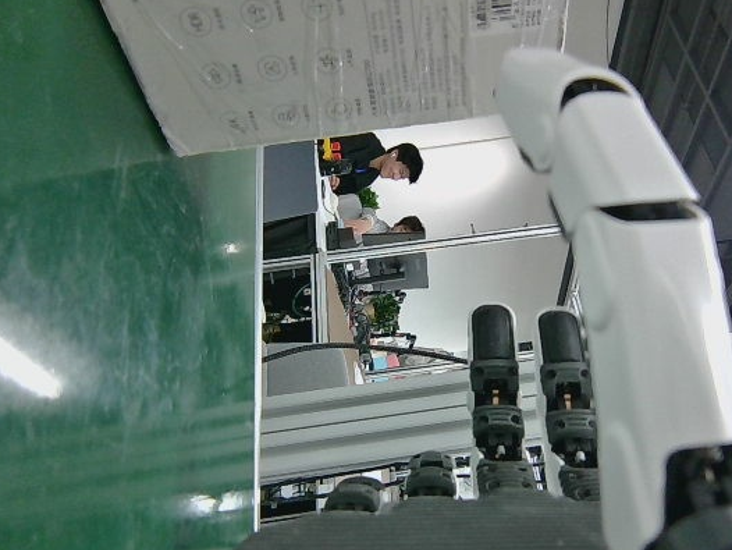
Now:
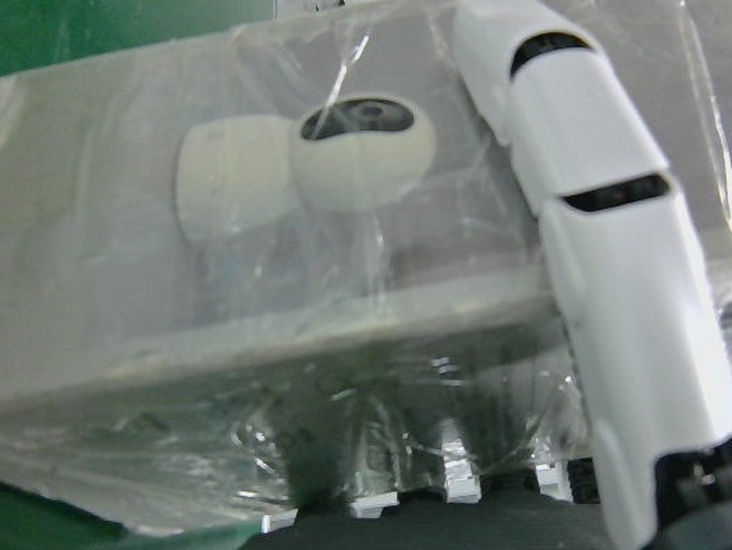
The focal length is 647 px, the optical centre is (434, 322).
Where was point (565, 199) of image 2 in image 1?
moved
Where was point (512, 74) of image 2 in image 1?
moved
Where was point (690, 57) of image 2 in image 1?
out of view
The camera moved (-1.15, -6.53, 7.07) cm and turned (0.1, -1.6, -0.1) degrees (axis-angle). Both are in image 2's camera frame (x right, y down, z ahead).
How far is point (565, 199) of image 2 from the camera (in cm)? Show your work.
Same point in image 1: it moved, so can't triangulate
Depth by eye ≈ 8.3 cm
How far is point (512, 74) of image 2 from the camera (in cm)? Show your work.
Same point in image 1: it moved, so can't triangulate
Depth by eye ≈ 9.3 cm
